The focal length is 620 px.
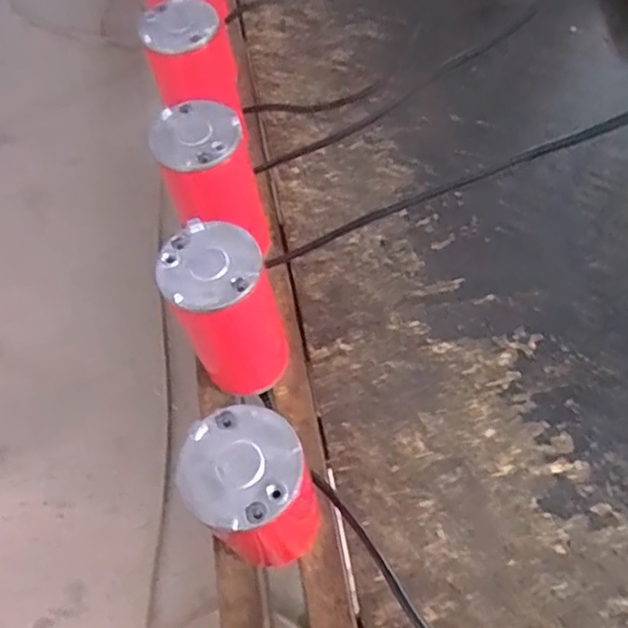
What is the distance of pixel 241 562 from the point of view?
0.525 metres

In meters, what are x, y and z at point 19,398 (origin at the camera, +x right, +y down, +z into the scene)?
(-0.712, 0.206, 1.549)

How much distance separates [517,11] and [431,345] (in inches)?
20.80

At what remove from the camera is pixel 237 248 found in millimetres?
464

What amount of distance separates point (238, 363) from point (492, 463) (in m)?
0.248

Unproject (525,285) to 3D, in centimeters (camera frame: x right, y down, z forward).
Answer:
(21.3, -2.9, 61.8)

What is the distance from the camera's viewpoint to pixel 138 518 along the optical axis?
1370mm

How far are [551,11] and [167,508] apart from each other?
1169mm

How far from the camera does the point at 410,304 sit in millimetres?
620

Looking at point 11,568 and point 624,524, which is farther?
point 11,568

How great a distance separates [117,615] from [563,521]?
106.3cm

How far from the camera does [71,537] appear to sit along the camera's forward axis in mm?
1365

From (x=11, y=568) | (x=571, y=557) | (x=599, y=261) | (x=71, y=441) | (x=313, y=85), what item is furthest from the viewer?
(x=71, y=441)

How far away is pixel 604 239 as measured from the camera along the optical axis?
63.9 centimetres

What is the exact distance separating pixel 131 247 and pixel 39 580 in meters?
0.852

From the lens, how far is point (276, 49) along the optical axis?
0.845 m

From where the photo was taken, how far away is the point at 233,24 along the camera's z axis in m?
0.840

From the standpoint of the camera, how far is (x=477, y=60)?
773 mm

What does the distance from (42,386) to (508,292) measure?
51.84 inches

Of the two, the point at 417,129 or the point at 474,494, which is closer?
the point at 474,494

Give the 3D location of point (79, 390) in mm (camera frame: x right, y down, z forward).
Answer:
(-568, 187, 1550)

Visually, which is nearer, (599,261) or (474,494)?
(474,494)

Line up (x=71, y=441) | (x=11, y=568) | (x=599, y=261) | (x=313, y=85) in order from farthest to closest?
(x=71, y=441) > (x=11, y=568) > (x=313, y=85) > (x=599, y=261)
